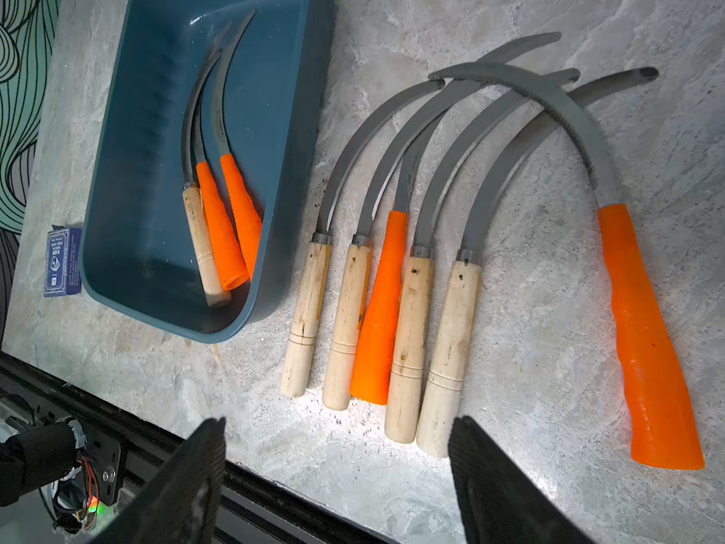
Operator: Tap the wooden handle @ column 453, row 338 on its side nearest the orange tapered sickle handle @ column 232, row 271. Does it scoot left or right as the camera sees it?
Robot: right
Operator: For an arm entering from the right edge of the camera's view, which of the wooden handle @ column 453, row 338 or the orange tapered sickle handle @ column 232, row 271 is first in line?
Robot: the wooden handle
